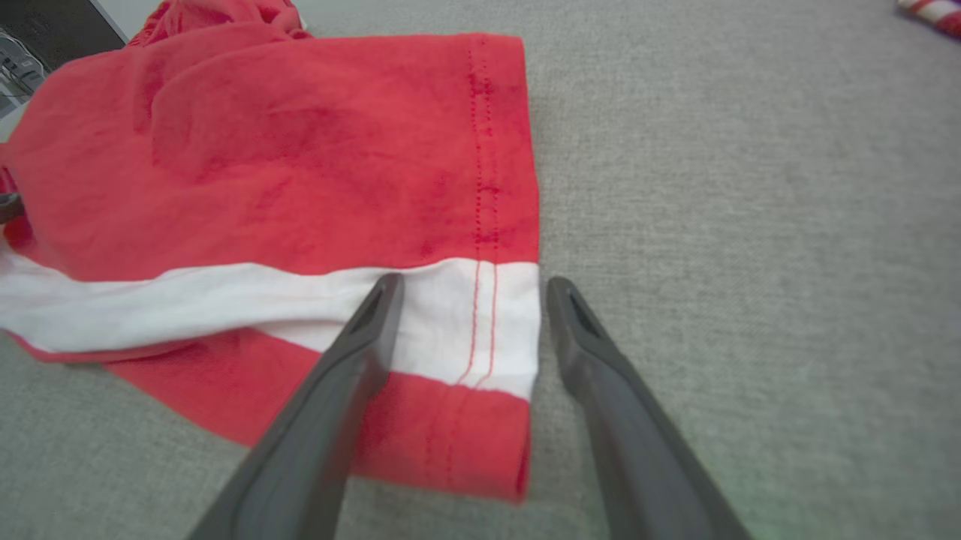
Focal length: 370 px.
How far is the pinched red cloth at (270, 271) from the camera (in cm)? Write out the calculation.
Physical span ≈ 13.4 cm
Edges: (242, 442), (309, 35)
Apparent span = sqrt((309 - 242)^2 + (442 - 35)^2) = 412 px
Distance = focal length * physical span / apparent span = 370 * 13.4 / 412 = 12.0 cm
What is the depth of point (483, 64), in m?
0.12
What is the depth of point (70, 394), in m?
0.12
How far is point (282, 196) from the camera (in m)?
0.12
